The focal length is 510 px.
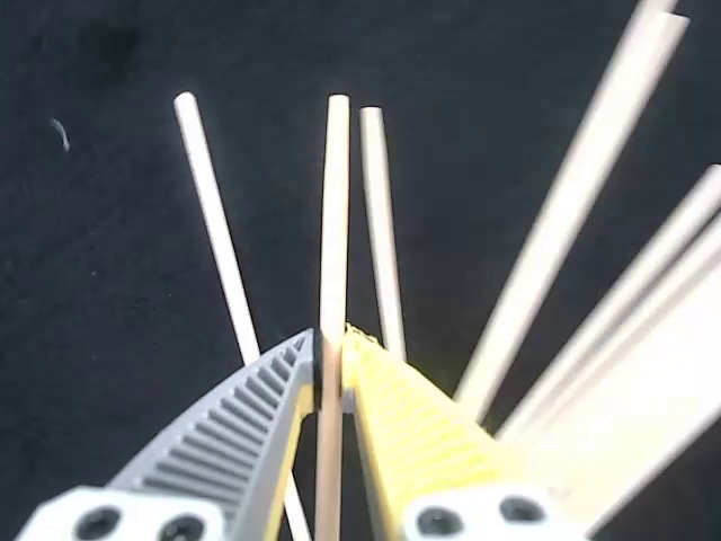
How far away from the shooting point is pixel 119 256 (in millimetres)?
175

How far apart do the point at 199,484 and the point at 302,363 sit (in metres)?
0.037

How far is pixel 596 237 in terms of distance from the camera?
0.182 m

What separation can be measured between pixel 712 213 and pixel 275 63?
0.522 feet

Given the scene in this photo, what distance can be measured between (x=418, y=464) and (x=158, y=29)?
0.153m

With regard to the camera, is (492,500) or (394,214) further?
(394,214)

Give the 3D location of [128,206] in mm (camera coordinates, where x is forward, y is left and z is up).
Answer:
(173, 74, 19)

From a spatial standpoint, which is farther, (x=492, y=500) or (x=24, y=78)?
(x=24, y=78)

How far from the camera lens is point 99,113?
0.553 ft

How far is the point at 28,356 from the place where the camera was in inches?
6.98

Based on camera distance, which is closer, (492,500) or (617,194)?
(492,500)

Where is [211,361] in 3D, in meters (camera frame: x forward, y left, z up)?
(0.182, 0.049, -0.034)

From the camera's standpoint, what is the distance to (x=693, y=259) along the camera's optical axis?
18.2 centimetres

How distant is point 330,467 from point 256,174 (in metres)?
0.097

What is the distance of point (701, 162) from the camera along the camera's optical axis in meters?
0.181

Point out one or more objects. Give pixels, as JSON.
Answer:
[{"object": "single chopstick", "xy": [337, 204]}]

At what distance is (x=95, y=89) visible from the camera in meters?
0.168

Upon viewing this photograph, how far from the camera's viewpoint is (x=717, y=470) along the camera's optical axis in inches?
7.58
